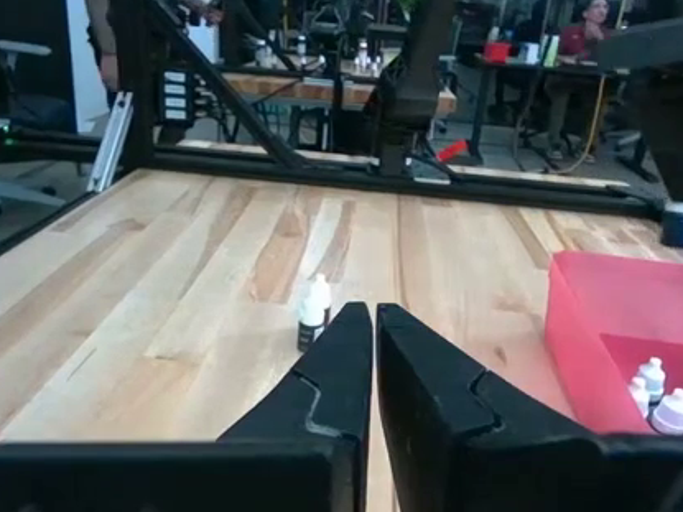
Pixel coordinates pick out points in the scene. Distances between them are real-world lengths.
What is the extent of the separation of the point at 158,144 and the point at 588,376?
2.218 ft

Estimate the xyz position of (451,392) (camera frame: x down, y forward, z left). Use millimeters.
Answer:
(18, 70, -14)

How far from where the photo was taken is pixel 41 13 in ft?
8.500

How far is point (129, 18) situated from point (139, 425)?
0.562 m

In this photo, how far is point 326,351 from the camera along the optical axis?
8.2 cm

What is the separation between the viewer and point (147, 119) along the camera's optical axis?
735mm

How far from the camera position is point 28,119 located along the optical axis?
0.880 m

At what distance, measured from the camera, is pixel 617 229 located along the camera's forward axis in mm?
688

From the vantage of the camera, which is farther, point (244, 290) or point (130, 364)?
point (244, 290)

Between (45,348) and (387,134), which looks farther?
(387,134)

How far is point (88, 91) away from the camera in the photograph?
2.825 metres

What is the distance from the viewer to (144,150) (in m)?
0.755

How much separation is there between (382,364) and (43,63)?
3172 millimetres

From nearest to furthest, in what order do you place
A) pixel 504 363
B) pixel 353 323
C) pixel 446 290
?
1. pixel 353 323
2. pixel 504 363
3. pixel 446 290

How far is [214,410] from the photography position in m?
0.331

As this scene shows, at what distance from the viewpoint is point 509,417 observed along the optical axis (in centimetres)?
6.4

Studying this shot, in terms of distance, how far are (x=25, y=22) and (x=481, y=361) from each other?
3.025 m

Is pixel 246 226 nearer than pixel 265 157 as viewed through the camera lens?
Yes

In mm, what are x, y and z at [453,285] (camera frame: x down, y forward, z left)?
(28, 512, -106)

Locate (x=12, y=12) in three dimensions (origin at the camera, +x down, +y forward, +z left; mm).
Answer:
(-1203, 2570, 1627)

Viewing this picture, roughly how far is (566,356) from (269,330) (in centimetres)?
21.8

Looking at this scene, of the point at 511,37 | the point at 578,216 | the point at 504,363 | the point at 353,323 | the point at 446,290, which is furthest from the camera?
the point at 511,37

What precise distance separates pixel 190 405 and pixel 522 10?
375.0 centimetres
